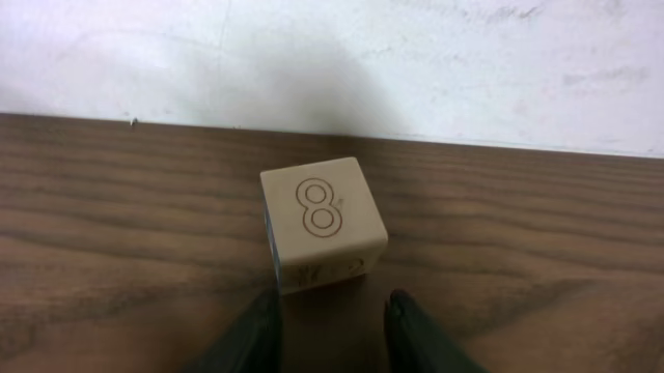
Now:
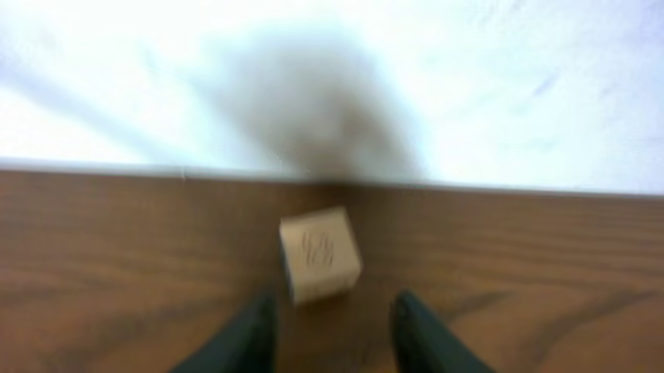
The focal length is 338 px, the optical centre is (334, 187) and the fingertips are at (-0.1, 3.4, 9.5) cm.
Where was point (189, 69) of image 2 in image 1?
out of view
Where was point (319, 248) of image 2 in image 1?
[322, 205]
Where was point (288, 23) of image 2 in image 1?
out of view
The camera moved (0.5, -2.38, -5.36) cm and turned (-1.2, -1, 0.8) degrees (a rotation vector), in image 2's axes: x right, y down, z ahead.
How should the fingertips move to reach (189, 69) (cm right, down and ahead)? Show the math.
In image 1: out of view, so can't triangulate
Estimated depth ~ 13.7 cm
Right of the camera = (x - centre x) * depth / focal length = (189 - 334) * 13.7 / 338 = -5.9 cm
Down from the camera = (y - centre y) * depth / focal length = (69 - 187) * 13.7 / 338 = -4.8 cm
Offset = (right, down, depth) - fingertips = (-5.9, -4.8, 13.7) - (-0.1, 3.4, 9.5) = (-5.8, -8.2, 4.2) cm
Would closing now pinch that exact spot? no
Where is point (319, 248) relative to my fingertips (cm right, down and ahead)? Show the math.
In image 1: (322, 205)
Lens distortion: small
Without the rotation = (322, 205) rotated by (1.2, 1, -0.8) degrees = (328, 198)
Parallax in y = 198 - 248 = -50 px
Pixels from centre = 198 - 187 = 11 px
Depth = (focal length * move down - pixels from centre * move ahead) / parallax = (338 * (-2.38) - 11 * (-5.36)) / (-50) = (-804.44 - (-58.96)) / (-50) = -745.48 / (-50) = 14.9 cm
Right of the camera = (x - centre x) * depth / focal length = (319 - 334) * 14.9 / 338 = -0.7 cm
Down from the camera = (y - centre y) * depth / focal length = (248 - 187) * 14.9 / 338 = 2.7 cm
Offset = (right, down, depth) - fingertips = (-0.7, 2.7, 14.9) - (-0.1, 3.4, 9.5) = (-0.6, -0.7, 5.4) cm
Would closing now pinch that exact spot? no
